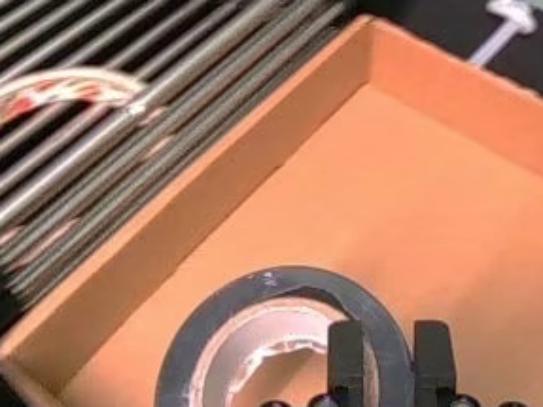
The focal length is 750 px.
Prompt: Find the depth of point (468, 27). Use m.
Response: 0.371 m

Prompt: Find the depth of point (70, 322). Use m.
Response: 0.257 m

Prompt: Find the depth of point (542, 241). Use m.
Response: 0.293 m

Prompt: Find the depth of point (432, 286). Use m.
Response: 0.285 m

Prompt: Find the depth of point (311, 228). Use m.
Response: 0.304 m

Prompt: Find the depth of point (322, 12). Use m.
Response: 0.313 m

